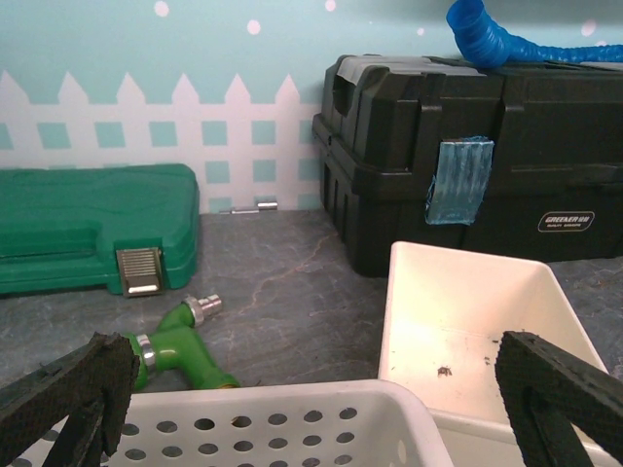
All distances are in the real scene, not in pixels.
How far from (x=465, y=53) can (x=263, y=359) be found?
0.290 m

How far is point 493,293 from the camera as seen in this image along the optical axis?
28.4 centimetres

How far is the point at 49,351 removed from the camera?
0.898 feet

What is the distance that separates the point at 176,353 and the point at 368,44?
40.6cm

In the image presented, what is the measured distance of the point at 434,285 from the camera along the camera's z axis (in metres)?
0.291

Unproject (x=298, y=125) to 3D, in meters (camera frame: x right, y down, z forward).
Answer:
(-0.025, -0.145, 0.489)

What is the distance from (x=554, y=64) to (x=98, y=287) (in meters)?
0.535

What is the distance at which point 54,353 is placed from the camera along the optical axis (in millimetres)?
272

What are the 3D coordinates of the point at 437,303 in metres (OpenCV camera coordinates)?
(0.094, 0.051, 0.297)

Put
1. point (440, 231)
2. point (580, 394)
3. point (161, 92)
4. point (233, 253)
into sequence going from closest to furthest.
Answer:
point (580, 394), point (440, 231), point (233, 253), point (161, 92)

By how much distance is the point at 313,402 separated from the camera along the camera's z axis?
0.159 m

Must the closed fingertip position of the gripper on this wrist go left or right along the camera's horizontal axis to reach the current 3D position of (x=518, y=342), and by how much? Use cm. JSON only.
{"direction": "right", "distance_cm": 4.5}

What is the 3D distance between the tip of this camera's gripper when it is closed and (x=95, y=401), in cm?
5.1

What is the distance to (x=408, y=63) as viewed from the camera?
353 mm

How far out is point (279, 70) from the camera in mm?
454

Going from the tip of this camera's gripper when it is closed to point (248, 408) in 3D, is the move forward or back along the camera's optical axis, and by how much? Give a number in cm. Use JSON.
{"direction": "forward", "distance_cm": 6.1}

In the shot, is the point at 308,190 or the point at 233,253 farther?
the point at 308,190

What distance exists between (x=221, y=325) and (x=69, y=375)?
0.240 metres

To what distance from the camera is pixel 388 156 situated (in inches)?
11.83

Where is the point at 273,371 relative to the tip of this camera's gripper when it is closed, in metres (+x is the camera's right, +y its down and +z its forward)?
(-0.032, 0.061, 0.172)

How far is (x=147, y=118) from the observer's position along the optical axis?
0.449 meters

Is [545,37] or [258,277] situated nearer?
[258,277]

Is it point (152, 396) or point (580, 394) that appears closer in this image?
point (580, 394)

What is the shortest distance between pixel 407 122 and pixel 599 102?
171 mm

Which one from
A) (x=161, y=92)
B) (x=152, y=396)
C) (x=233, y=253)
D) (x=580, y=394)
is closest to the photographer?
(x=580, y=394)

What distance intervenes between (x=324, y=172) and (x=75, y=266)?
0.914 ft

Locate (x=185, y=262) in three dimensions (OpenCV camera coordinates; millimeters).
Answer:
(-118, 22, 339)
